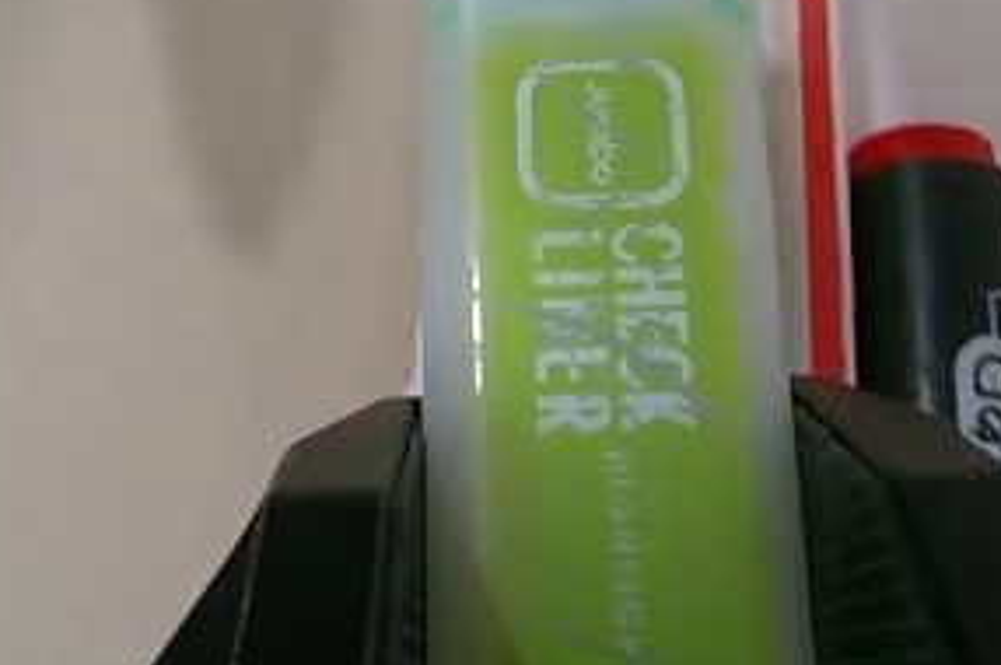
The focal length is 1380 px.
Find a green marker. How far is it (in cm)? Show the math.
Pixel: (593, 348)
Endpoints: (425, 371), (782, 368)
Apparent size = sqrt((782 - 425)^2 + (371 - 368)^2) = 357 px
Actual size: about 2.3 cm
Distance = focal length * actual size / apparent size = 1380 * 2.3 / 357 = 8.9 cm
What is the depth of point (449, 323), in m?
0.091
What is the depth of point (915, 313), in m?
0.129
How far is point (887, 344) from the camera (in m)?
0.130
